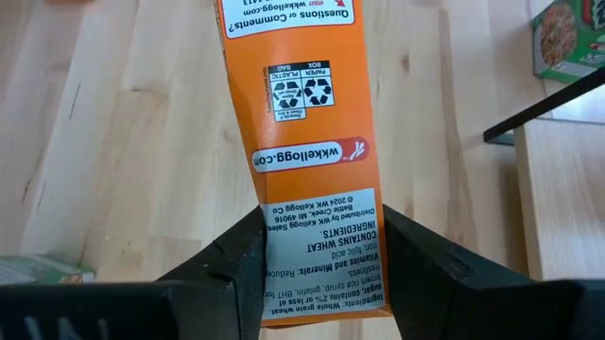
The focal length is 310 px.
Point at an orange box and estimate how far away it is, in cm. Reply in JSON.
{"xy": [293, 41], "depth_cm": 8.4}
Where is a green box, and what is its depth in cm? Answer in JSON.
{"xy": [568, 25], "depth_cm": 27.8}
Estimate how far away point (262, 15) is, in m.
0.083
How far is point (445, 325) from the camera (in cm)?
6.3
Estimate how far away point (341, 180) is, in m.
0.086
